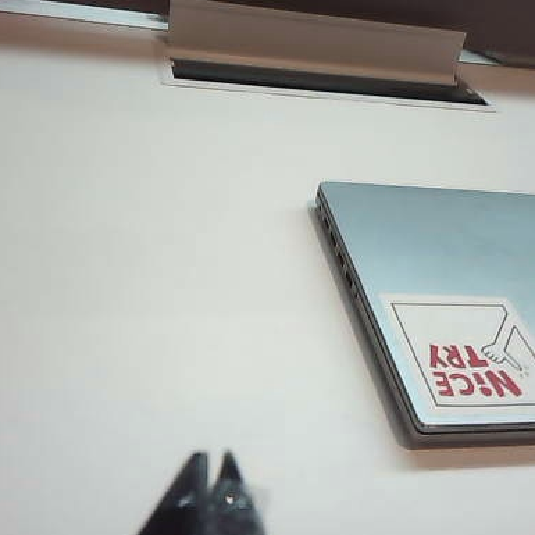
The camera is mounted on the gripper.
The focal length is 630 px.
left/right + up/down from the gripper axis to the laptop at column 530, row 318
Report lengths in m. 0.168 metres to the right, 0.167 metres down.
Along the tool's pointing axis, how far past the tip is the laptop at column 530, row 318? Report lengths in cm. 25.8 centimetres.
